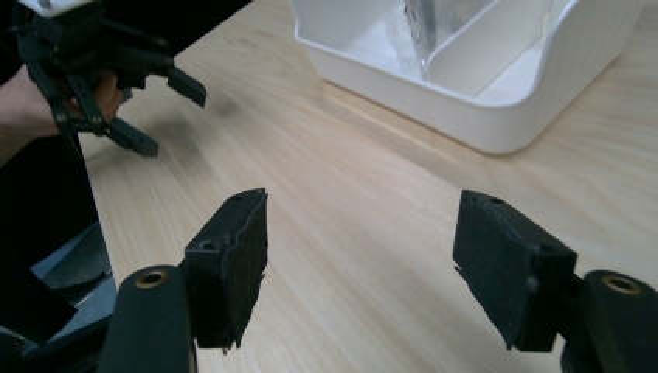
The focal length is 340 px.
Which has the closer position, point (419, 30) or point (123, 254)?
point (419, 30)

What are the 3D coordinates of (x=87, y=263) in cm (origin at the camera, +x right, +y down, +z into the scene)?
(-91.4, 29.3, 127.0)

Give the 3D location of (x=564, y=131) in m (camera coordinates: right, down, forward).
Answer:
(0.145, -0.034, 0.206)

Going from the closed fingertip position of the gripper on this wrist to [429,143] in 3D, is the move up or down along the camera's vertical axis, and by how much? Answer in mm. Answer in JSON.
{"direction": "up", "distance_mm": 37}

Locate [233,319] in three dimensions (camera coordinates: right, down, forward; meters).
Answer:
(-0.020, 0.027, 0.069)

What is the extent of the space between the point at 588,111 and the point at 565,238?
0.307ft

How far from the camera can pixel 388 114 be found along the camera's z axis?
0.274 meters

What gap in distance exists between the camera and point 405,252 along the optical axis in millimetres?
196

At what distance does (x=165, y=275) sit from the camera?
0.066 meters

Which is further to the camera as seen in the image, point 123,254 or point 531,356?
point 123,254

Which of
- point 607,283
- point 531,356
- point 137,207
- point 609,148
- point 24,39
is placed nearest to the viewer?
point 607,283

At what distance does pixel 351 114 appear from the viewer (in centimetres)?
29.1

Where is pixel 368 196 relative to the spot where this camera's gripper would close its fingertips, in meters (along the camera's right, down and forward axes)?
(0.019, 0.000, 0.119)

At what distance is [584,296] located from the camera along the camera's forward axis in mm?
62

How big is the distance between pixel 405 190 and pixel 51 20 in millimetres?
283

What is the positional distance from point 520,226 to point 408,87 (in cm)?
15.7

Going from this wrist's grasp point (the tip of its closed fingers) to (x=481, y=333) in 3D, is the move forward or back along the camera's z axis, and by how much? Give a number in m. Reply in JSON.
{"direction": "forward", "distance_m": 0.045}

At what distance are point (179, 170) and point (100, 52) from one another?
4.78 inches

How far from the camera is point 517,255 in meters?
0.071

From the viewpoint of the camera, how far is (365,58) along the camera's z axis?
0.332 m

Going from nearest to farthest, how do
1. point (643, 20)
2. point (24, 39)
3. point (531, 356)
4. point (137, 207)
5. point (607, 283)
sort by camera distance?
1. point (607, 283)
2. point (531, 356)
3. point (643, 20)
4. point (24, 39)
5. point (137, 207)

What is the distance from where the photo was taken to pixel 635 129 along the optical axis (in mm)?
190

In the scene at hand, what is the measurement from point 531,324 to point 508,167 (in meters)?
0.158

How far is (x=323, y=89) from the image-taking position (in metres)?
0.330

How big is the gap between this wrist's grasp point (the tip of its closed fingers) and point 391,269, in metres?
0.095

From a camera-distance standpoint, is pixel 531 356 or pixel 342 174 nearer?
pixel 531 356

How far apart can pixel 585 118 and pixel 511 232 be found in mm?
184
